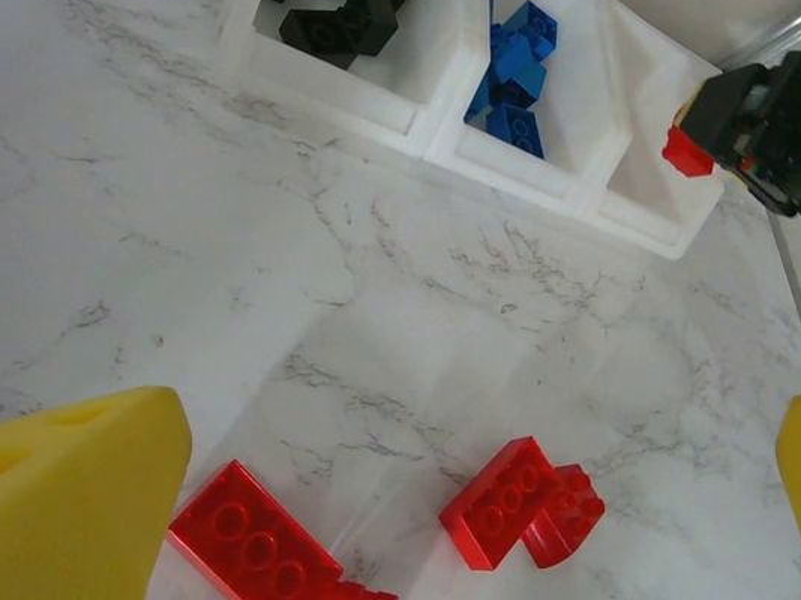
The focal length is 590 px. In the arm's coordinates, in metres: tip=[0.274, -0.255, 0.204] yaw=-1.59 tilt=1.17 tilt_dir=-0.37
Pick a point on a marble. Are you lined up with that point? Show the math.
Marble: at (374, 272)
Where the gripper would land, going straight down: (192, 502)
Error right in the image ≈ 0.072 m
Error up in the image ≈ 0.124 m
Image right, in the arm's axes = (cos(yaw), sin(yaw)) = (cos(-1.59), sin(-1.59)) = (-0.019, -1.000)
Image up, in the arm's axes = (-sin(yaw), cos(yaw)) = (1.000, -0.019)
Move = error right * image right + error up * image up = 0.072 * (-0.019, -1.000) + 0.124 * (1.000, -0.019) = (0.123, -0.074) m
Target = tip + move = (0.274, -0.255) + (0.123, -0.074) = (0.397, -0.329) m
Length of the move = sqrt(0.123^2 + (-0.074)^2) = 0.144 m
Lined up (within 0.02 m)? 0.144 >= 0.02, so no
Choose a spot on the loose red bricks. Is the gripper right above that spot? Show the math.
Loose red bricks: at (261, 534)
Where the gripper would land, going straight down: (192, 502)
Error right in the image ≈ 0.028 m
Error up in the image ≈ -0.008 m
Image right, in the arm's axes = (cos(yaw), sin(yaw)) = (cos(-1.59), sin(-1.59)) = (-0.019, -1.000)
Image up, in the arm's axes = (-sin(yaw), cos(yaw)) = (1.000, -0.019)
Move = error right * image right + error up * image up = 0.028 * (-0.019, -1.000) + (-0.008) * (1.000, -0.019) = (-0.009, -0.028) m
Target = tip + move = (0.274, -0.255) + (-0.009, -0.028) = (0.265, -0.283) m
Length of the move = sqrt((-0.009)^2 + (-0.028)^2) = 0.029 m
Lined up (within 0.02 m)? 0.029 >= 0.02, so no
